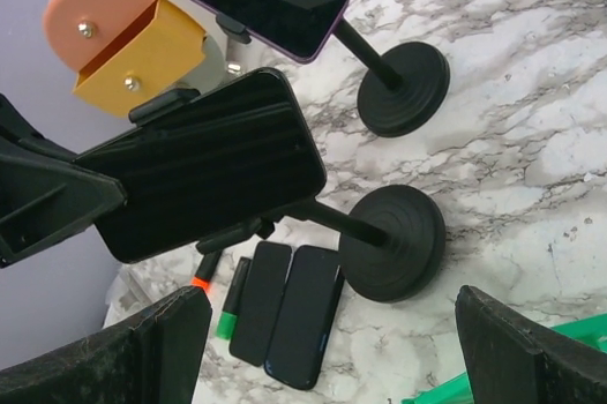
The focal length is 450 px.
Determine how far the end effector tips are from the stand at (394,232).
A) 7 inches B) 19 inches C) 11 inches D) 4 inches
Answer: C)
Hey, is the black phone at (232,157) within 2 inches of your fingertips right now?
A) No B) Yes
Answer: A)
